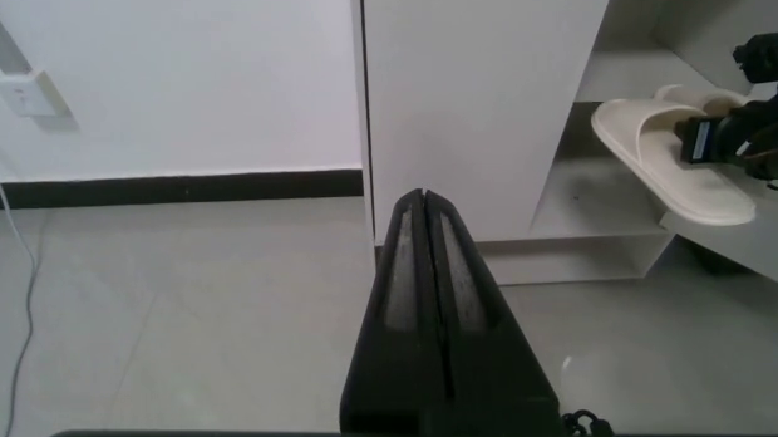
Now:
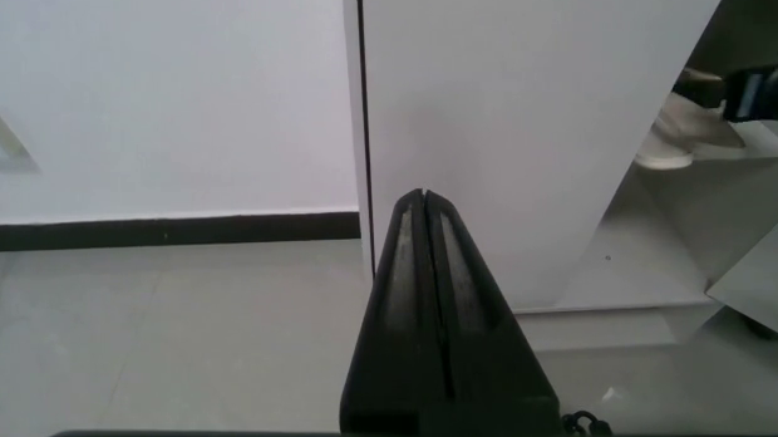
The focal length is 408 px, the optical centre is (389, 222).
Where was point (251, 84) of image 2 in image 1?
[267, 50]
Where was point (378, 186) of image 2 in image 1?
[377, 110]
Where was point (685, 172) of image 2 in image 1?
hidden
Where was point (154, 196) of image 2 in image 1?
[179, 154]
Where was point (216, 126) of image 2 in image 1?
[236, 88]
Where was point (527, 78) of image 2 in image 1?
[488, 16]
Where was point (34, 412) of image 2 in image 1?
[80, 335]
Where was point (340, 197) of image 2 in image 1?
[344, 155]
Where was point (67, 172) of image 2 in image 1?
[104, 132]
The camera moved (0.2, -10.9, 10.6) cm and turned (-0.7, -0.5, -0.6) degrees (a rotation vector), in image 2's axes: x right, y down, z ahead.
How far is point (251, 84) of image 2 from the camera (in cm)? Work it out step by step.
In image 1: (267, 50)
Lens distortion: small
Without the rotation = (267, 50) rotated by (0.7, 0.5, 0.6) degrees = (272, 43)
Shift in y = 43 − 84 = -41 px
Pixels from centre = 43 − 222 = -179 px
Depth = (focal length × move down − pixels from centre × move ahead) / shift = (408 × (-10.9) − (-179) × 10.6) / (-41) = (-4447.2 − (-1897.4)) / (-41) = -2549.8 / (-41) = 62.2 cm
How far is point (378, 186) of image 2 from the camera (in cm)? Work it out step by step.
In image 1: (377, 110)
Lens distortion: small
Without the rotation = (377, 110) rotated by (0.7, 0.5, 0.6) degrees = (382, 105)
Shift in y = 105 − 186 = -81 px
Pixels from centre = 105 − 222 = -117 px
Depth = (focal length × move down − pixels from centre × move ahead) / shift = (408 × (-10.9) − (-117) × 10.6) / (-81) = (-4447.2 − (-1240.2)) / (-81) = -3207 / (-81) = 39.6 cm
